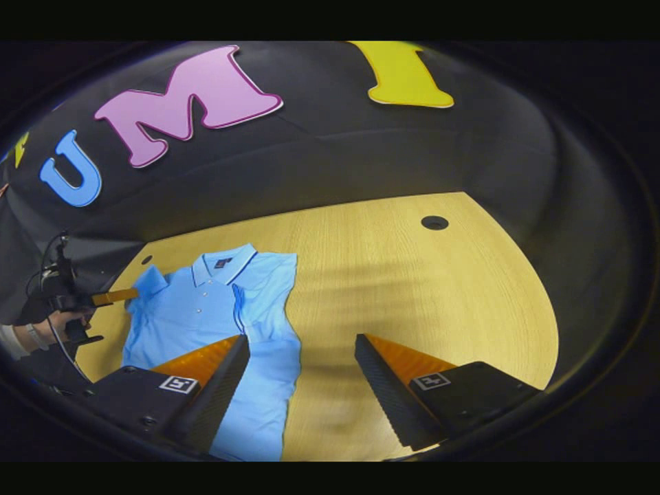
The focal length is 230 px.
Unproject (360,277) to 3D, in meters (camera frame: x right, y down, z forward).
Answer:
(0.055, 0.060, 0.383)

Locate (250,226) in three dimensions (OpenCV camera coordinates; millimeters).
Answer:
(-227, -70, 599)

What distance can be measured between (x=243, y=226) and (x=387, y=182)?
0.428 meters

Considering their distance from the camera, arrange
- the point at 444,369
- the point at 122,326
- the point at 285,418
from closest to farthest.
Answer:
the point at 444,369 → the point at 285,418 → the point at 122,326

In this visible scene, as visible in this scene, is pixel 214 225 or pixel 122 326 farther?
pixel 214 225

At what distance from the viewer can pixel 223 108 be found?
29.8cm

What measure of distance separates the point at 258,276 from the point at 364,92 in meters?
0.459

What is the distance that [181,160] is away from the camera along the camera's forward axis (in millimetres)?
382

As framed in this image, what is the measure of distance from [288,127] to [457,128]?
1.200 ft

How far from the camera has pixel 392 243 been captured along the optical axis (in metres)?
0.433

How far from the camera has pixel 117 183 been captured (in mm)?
360

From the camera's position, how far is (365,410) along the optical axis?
20.7cm

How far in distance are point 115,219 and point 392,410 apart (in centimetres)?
86.8

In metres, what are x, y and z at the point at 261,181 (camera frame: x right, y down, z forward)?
(-0.161, -0.184, 0.489)

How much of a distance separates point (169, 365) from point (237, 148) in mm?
456

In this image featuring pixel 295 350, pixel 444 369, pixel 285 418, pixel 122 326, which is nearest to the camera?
pixel 444 369

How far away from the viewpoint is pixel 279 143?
39.6cm

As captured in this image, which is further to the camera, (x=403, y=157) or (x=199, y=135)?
(x=403, y=157)

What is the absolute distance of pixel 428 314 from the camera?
11.83 inches

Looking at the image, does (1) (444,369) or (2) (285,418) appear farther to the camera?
(2) (285,418)

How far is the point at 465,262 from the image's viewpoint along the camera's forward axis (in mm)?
358

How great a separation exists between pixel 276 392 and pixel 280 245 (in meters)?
0.359

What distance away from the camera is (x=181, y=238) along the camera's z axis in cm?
64.6
